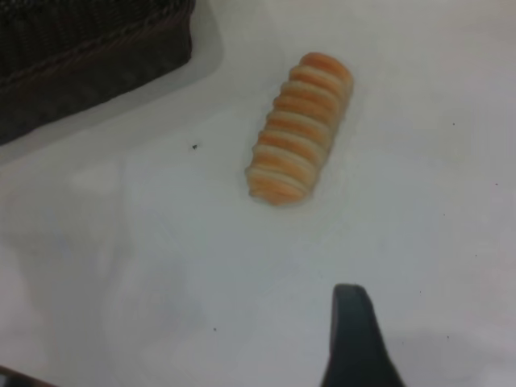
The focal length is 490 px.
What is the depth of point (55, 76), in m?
0.42
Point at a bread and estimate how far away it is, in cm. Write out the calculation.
Position in the image: (298, 129)
Edges: (268, 203), (332, 57)
Apparent size = sqrt((332 - 268)**2 + (203 - 57)**2) = 159 px
Real size ~ 14.4 cm
Depth = focal length * real size / apparent size = 490 * 14.4 / 159 = 44.4 cm
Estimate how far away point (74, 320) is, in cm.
44.9
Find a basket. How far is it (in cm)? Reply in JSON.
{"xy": [89, 64], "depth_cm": 42.9}
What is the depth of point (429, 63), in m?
0.47
